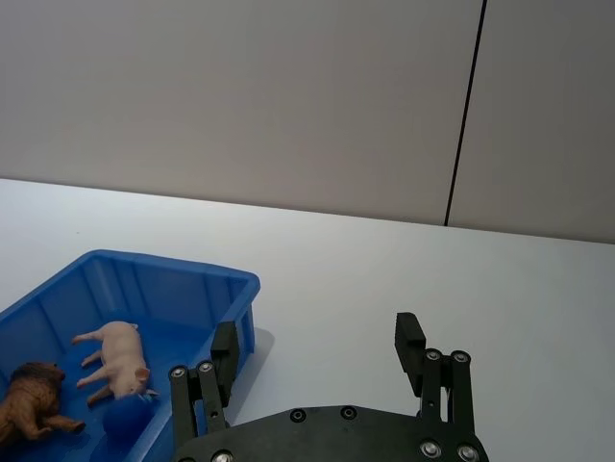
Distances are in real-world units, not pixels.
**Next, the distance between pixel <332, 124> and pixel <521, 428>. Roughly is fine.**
About 39 centimetres.

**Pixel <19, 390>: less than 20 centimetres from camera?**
Nope.

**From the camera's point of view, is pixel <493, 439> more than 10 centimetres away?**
Yep.

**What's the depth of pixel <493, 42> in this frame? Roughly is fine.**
That's 42 centimetres.

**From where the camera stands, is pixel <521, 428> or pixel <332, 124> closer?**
Pixel <521, 428> is closer.

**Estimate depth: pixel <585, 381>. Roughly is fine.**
Looks like 31 centimetres.

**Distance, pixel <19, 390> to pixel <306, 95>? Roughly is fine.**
Estimated: 43 centimetres.

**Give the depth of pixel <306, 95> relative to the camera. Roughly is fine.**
50 centimetres.

